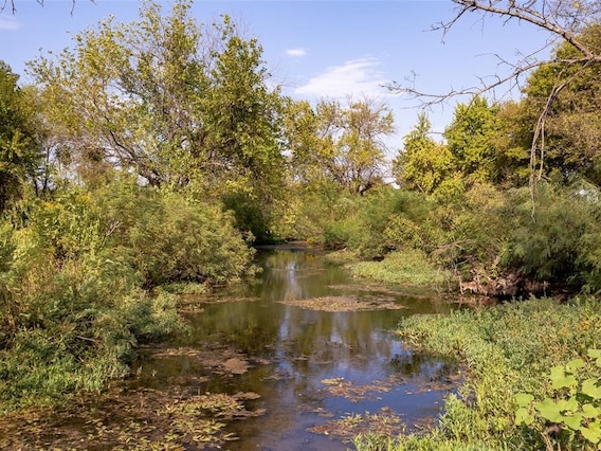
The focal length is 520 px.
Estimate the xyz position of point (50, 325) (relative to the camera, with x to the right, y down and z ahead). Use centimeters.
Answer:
(-380, 152, 788)

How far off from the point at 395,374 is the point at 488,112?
2825 centimetres

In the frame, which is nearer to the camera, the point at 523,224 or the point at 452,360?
the point at 452,360

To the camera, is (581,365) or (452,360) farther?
(452,360)

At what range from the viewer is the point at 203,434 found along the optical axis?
21.3ft

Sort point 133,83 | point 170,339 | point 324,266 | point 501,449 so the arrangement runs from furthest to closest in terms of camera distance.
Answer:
point 324,266
point 133,83
point 170,339
point 501,449

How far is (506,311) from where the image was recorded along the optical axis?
11545 mm

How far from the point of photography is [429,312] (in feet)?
47.1

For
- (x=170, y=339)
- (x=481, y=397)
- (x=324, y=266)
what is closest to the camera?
(x=481, y=397)

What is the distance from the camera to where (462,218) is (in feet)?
61.8

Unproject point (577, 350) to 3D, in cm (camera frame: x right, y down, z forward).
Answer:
(406, 184, 752)

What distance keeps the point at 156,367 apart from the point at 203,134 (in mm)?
15408

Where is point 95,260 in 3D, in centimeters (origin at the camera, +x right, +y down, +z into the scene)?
(-374, 65, 948)

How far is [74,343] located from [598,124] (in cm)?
1981

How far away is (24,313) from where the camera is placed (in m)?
7.62

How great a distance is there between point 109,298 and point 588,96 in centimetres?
2173

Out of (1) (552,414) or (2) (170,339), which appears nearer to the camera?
(1) (552,414)

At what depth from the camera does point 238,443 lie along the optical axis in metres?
6.32

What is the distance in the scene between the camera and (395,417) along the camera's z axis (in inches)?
279

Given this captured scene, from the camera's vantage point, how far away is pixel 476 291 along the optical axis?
55.4ft

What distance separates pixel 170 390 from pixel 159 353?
7.58 feet

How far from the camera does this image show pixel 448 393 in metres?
8.01

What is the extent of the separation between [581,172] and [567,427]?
23.6 metres
